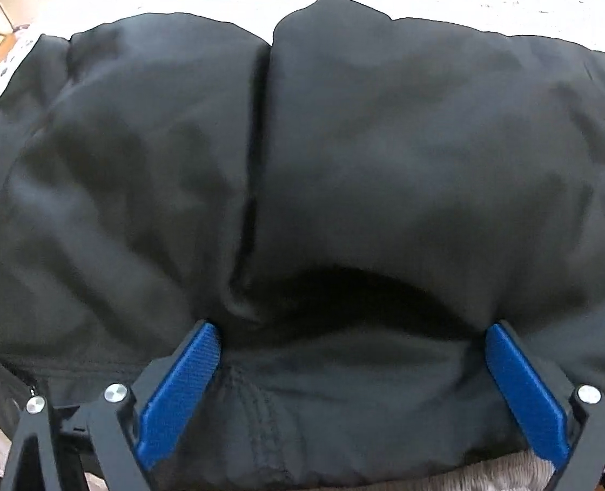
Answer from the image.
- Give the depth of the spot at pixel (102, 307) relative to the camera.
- 4.5 in.
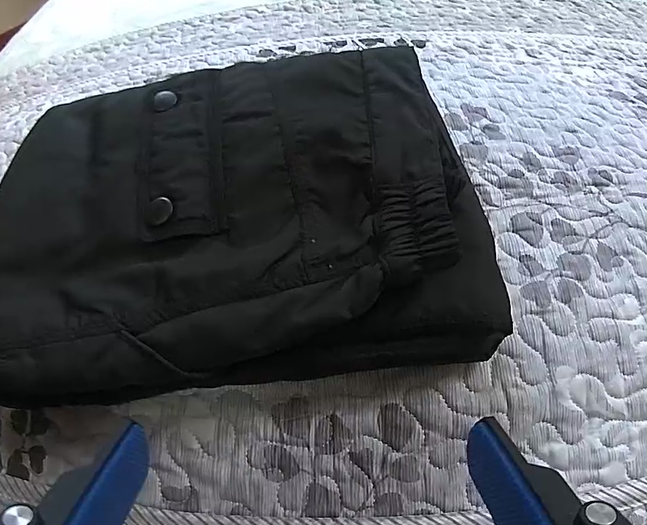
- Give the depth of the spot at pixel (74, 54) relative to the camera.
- 20.9 in.
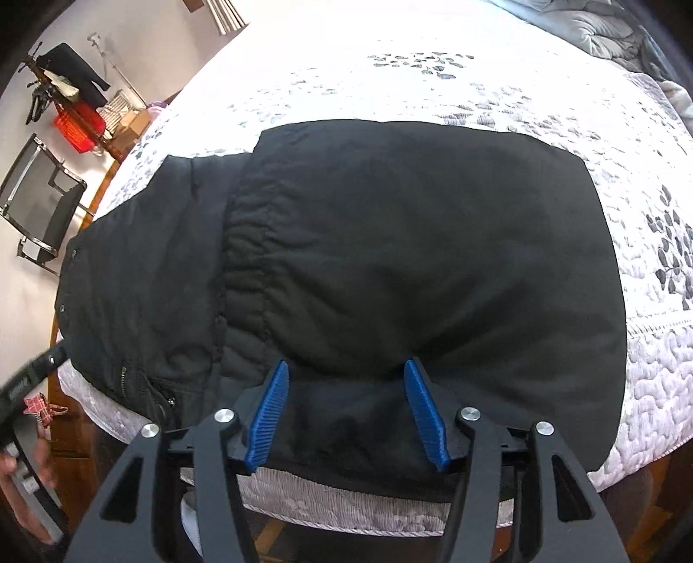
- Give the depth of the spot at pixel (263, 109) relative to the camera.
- 10.7 in.
